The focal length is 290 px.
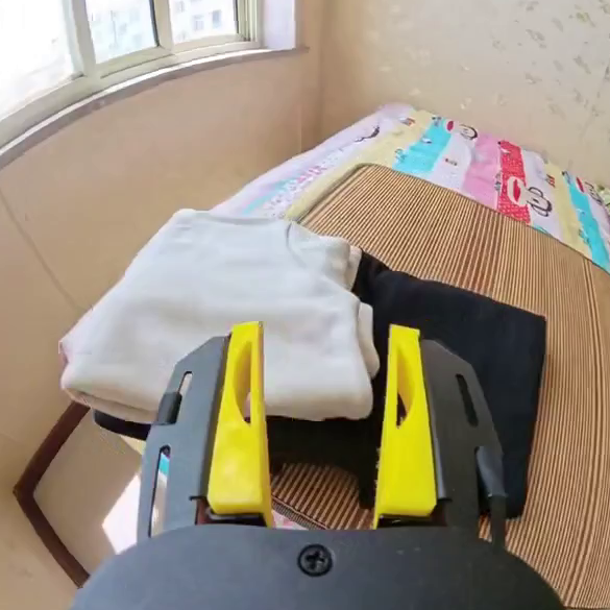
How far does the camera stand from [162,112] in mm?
872

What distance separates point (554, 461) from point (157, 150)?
138.1 centimetres

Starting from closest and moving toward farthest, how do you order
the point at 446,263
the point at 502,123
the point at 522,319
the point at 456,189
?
the point at 522,319 → the point at 446,263 → the point at 456,189 → the point at 502,123

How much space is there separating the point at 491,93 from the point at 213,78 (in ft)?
4.31

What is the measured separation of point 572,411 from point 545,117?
1.51 m

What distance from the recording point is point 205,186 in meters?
1.19

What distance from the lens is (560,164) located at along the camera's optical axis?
3.576 feet

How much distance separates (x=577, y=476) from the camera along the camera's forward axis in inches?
11.18

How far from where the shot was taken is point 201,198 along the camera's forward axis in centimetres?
119.4

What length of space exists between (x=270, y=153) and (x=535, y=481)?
161.0 cm

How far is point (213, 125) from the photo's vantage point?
1077mm

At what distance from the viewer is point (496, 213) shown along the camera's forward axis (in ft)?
2.42

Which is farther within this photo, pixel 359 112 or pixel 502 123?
pixel 359 112

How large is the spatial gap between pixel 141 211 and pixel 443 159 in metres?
1.14

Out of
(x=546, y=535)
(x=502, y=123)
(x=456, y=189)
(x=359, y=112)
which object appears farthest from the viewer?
(x=359, y=112)

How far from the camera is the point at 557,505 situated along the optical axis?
0.26 meters

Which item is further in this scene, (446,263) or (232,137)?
(232,137)

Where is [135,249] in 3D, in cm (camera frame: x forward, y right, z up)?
(101.5, -64.6, 21.8)

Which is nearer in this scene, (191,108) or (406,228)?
(406,228)

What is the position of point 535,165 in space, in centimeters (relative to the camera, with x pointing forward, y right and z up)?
(105.9, 108.2, 70.4)

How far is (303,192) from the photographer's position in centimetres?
73.0

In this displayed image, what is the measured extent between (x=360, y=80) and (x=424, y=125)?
538 mm

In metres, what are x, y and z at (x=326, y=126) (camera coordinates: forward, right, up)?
(1.686, 0.120, 1.133)
